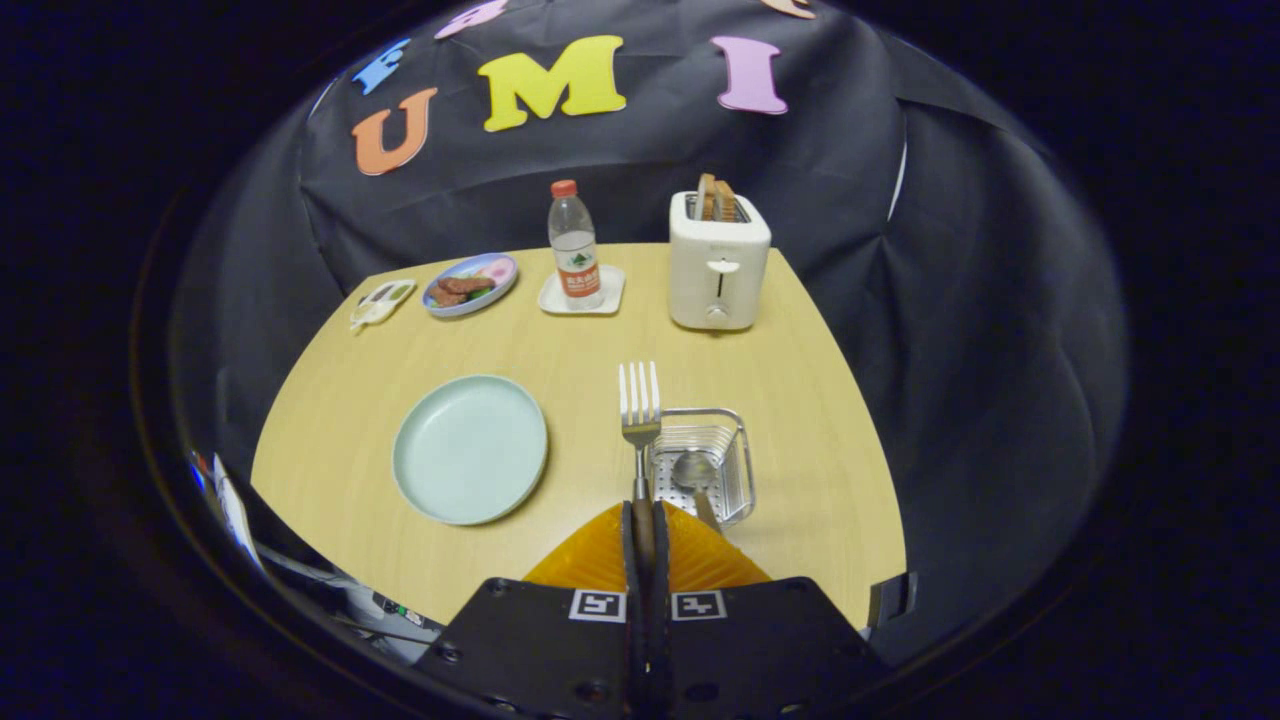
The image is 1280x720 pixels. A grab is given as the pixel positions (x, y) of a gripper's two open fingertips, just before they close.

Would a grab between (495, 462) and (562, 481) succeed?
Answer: Yes

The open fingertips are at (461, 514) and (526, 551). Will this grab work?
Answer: No

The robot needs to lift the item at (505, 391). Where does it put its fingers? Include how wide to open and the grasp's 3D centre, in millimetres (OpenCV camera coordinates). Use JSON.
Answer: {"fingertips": [[501, 450], [552, 478]], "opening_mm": 74, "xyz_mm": [-133, 120, 313]}

